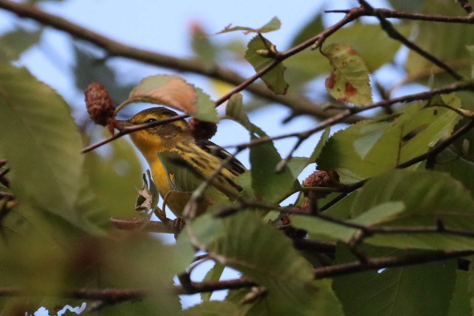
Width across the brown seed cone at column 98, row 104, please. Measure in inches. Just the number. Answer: 0.4
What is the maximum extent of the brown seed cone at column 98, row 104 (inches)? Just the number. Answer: 0.6
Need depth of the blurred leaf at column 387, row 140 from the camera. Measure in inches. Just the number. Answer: 13.5
